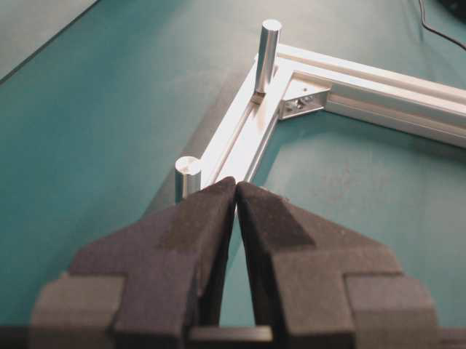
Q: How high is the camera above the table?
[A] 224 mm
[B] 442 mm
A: A
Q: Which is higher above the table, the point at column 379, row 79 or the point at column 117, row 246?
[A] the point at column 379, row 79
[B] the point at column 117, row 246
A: B
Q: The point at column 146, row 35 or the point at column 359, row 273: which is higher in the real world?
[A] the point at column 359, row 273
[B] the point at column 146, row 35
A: A
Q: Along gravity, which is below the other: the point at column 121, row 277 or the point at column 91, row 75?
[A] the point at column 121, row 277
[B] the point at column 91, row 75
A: B
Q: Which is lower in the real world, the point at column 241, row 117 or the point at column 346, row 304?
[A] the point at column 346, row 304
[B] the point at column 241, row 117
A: B
